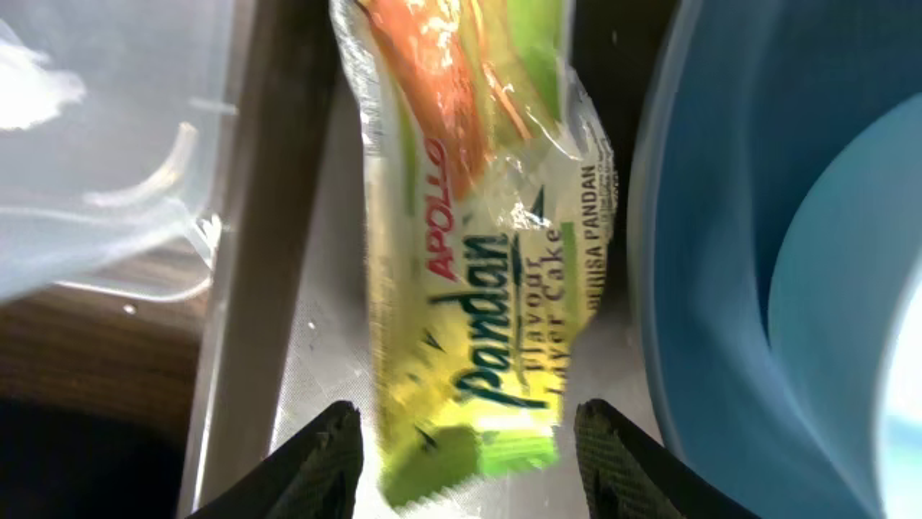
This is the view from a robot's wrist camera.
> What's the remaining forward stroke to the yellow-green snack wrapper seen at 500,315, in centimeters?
1.7 cm from the fingertips.
